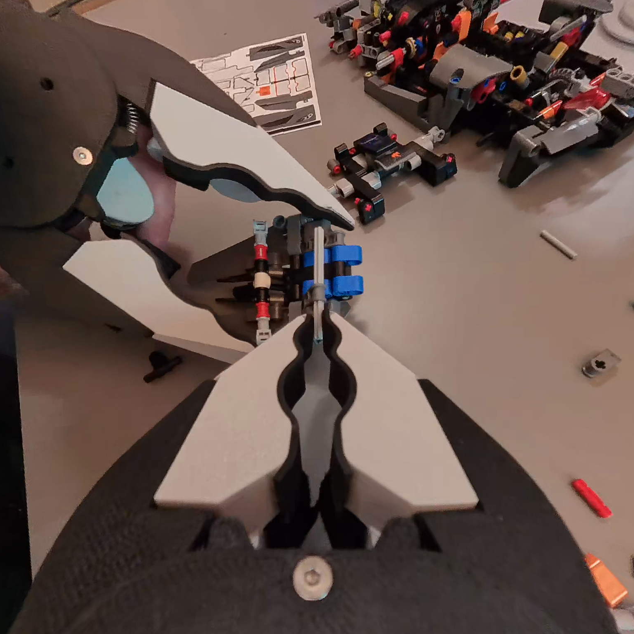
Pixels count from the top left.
(1) Work out which of the point at column 350, row 339 and the point at column 409, row 165 is closer to the camera.
Solution: The point at column 350, row 339 is nearer.
(2) i need the depth for the point at column 174, row 267
Give it in mm.
Solution: The camera is 215 mm from the point at column 174, row 267.
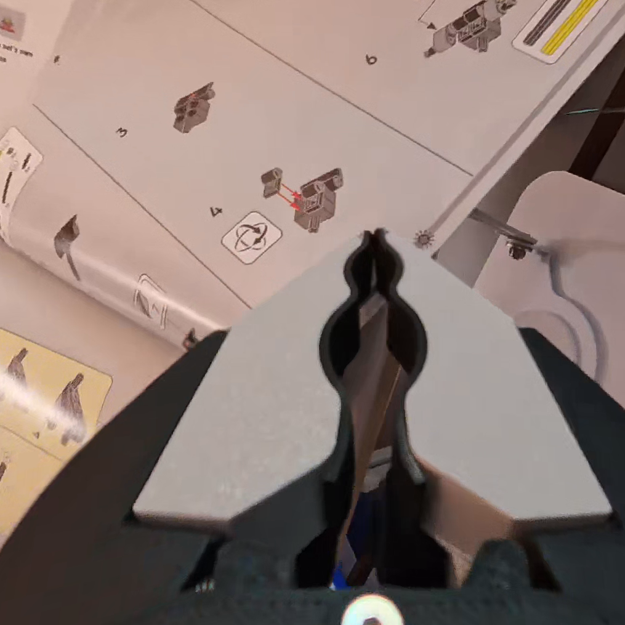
(3) Work out which of the point at column 361, row 105 and the point at column 348, row 273 is closer to the camera.
Solution: The point at column 348, row 273 is nearer.
(4) i need the depth for the point at column 494, row 363
Give it in mm.
Solution: The camera is 84 mm from the point at column 494, row 363.
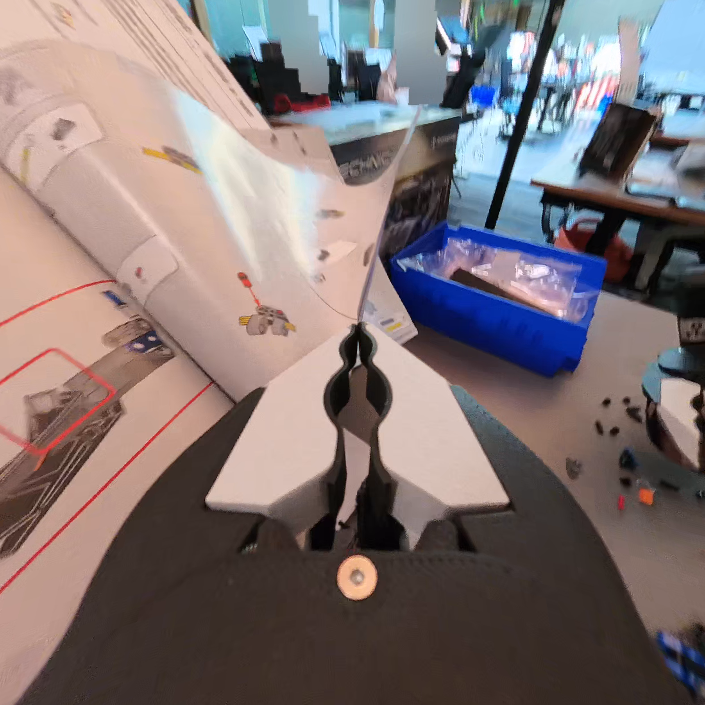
(5) Work out which of the point at column 72, row 315 and the point at column 152, row 235 is closer to the camera.
Solution: The point at column 72, row 315 is nearer.
(6) i need the depth for the point at column 355, row 507
Give it in mm.
Solution: The camera is 315 mm from the point at column 355, row 507.
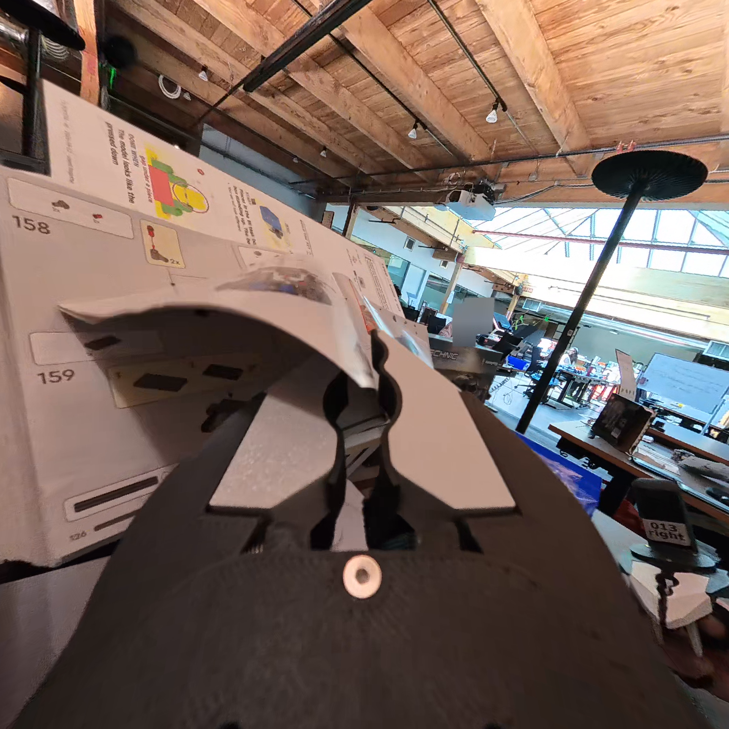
(7) Work out which of the point at column 700, row 216 and the point at column 229, row 467 is closer to the camera.
Solution: The point at column 229, row 467 is nearer.
(8) i need the depth for the point at column 688, row 125
Give it in mm.
Solution: The camera is 2912 mm from the point at column 688, row 125.
